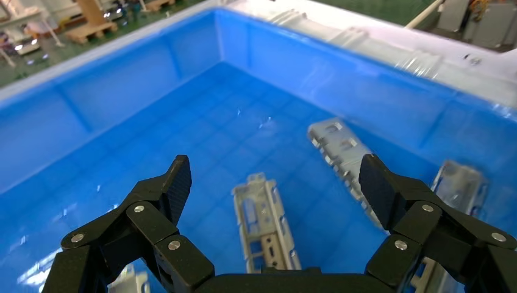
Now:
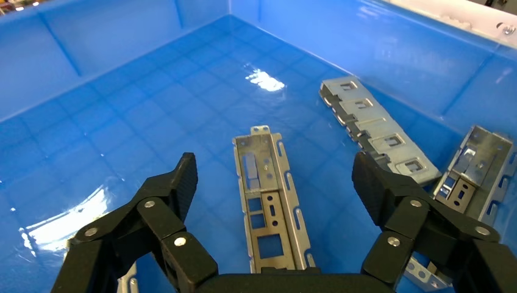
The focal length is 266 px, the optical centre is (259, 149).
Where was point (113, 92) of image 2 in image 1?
[120, 145]
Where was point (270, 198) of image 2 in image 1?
[269, 240]
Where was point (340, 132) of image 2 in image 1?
[328, 173]
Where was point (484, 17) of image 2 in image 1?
[453, 51]
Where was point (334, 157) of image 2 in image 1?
[324, 196]
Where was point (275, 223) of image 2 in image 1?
[274, 263]
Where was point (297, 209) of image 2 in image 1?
[293, 251]
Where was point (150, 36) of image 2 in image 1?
[152, 90]
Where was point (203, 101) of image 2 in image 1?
[202, 148]
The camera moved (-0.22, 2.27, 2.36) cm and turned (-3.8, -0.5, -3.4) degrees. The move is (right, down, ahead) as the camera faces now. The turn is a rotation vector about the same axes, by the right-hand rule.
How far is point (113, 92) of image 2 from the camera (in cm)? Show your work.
Same point in image 1: (120, 145)
Lens distortion: small
Corrected for the turn = (120, 145) rotated by (3.8, 0.5, 3.4) degrees = (123, 119)
Parallax in y = 119 - 92 = 27 px
Pixels from centre = 119 - 149 = -30 px
Depth = (focal length * move down - pixels from centre * move ahead) / parallax = (266 * 2.27 - (-30) * 2.36) / 27 = (603.82 - (-70.8)) / 27 = 674.62 / 27 = 25.0 cm
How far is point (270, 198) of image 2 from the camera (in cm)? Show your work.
Same point in image 1: (269, 240)
Lens distortion: small
Corrected for the turn = (269, 240) rotated by (3.8, 0.5, 3.4) degrees = (266, 221)
Parallax in y = 221 - 198 = 23 px
Pixels from centre = 221 - 149 = 72 px
Depth = (focal length * move down - pixels from centre * move ahead) / parallax = (266 * 2.27 - 72 * 2.36) / 23 = (603.82 - 169.92) / 23 = 433.9 / 23 = 18.9 cm
